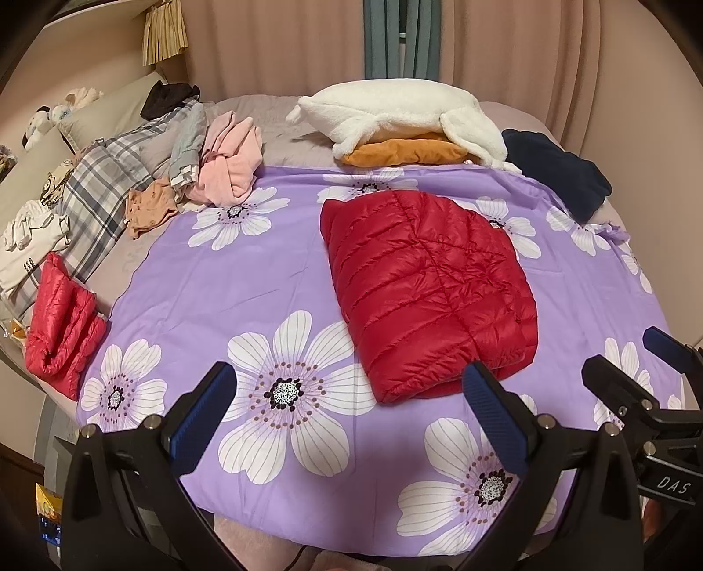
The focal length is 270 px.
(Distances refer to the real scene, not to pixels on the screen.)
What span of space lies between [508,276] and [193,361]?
0.451 metres

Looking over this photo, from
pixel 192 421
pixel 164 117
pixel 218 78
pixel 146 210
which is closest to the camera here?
pixel 192 421

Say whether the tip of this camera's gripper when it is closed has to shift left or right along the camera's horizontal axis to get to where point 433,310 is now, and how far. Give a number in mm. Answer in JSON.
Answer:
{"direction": "right", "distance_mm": 79}

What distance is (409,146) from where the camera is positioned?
21.90 inches

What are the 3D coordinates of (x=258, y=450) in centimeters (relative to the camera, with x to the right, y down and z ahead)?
(-11.4, 20.0, 26.9)

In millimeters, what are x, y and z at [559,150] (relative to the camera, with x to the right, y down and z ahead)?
(572, -375, 507)

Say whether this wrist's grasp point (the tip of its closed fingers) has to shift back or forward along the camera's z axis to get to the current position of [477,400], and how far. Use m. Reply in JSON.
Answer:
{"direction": "back", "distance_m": 0.037}

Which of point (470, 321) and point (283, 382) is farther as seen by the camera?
point (283, 382)

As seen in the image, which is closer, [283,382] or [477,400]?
[477,400]

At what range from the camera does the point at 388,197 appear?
0.324 m

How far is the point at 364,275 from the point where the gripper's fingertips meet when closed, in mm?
176

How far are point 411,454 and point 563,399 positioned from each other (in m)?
0.242

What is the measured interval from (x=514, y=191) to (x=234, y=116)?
784 mm

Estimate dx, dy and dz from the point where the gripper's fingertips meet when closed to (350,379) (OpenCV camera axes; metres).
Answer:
(-0.002, 0.085, 0.202)

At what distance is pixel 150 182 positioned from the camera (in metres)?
0.684

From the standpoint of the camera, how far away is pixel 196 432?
72 mm

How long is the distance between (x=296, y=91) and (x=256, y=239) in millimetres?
1099

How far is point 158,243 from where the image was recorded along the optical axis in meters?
0.543

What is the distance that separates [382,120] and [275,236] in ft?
1.183

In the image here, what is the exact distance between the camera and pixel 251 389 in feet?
1.059

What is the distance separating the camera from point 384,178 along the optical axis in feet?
1.940

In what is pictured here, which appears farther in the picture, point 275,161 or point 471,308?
point 275,161

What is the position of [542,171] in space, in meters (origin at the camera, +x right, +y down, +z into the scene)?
(0.489, -0.294, 0.518)

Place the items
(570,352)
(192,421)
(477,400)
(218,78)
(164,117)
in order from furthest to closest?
(218,78)
(164,117)
(570,352)
(477,400)
(192,421)

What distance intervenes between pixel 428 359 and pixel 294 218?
1.432 feet

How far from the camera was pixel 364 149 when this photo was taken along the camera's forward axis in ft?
1.832

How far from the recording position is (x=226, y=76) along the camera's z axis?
1018 mm
